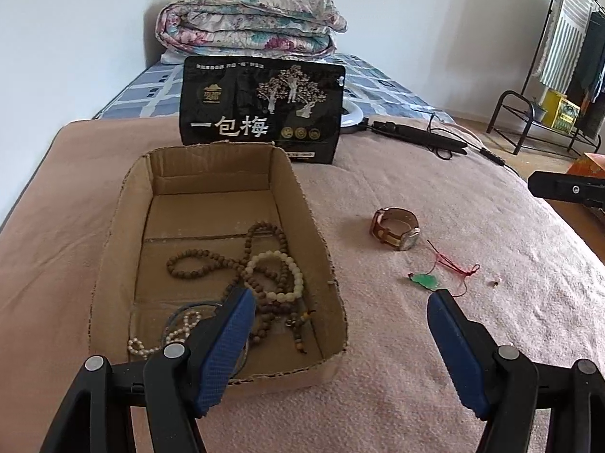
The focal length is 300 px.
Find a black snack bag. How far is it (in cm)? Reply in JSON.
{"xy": [263, 116], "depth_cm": 39.9}
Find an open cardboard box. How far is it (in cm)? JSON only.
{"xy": [116, 239], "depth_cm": 19.8}
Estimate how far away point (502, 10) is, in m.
1.516
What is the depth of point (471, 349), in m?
0.075
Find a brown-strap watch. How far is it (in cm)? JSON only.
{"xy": [398, 229], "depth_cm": 36.1}
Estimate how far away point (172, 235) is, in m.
0.275
